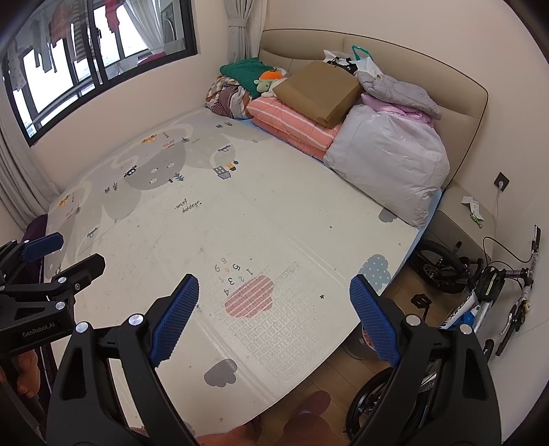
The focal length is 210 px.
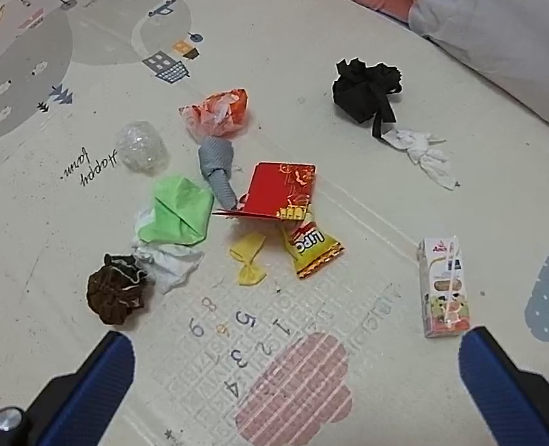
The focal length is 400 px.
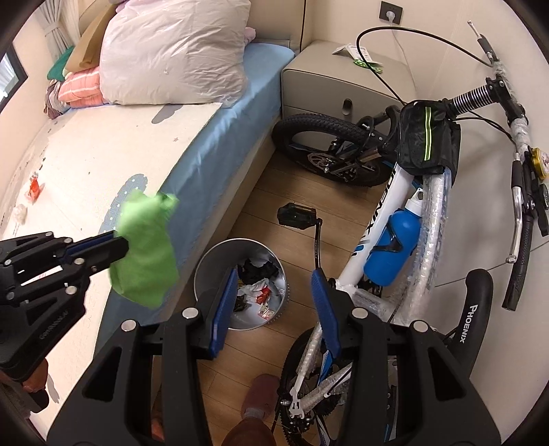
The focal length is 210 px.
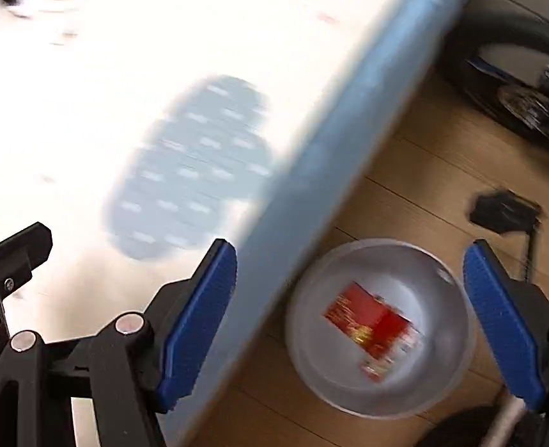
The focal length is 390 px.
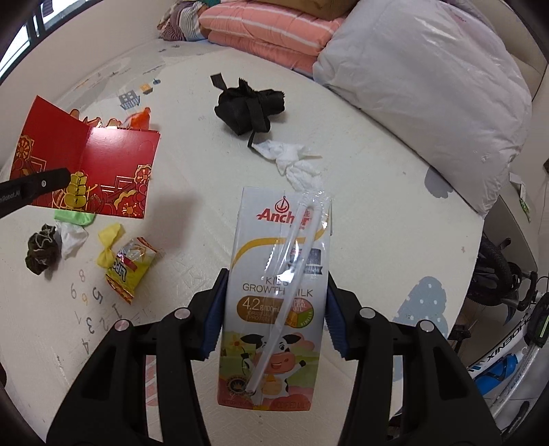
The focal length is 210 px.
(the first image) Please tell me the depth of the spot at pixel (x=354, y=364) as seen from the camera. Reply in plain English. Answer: 81.7 centimetres, roughly.
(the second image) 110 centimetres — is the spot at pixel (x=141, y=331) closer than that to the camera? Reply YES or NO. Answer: YES
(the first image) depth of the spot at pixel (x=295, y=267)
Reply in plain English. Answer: Estimated at 64.9 centimetres.
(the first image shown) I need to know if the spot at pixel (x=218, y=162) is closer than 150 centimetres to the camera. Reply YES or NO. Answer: YES
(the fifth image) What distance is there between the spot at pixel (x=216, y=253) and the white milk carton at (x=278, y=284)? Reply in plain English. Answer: Looks like 16.8 centimetres.
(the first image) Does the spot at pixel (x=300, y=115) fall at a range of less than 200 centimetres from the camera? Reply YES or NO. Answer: YES
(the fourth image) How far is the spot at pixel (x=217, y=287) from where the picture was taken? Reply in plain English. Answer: Roughly 11.3 centimetres from the viewpoint.
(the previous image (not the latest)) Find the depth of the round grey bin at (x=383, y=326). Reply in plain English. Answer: Roughly 66.6 centimetres.
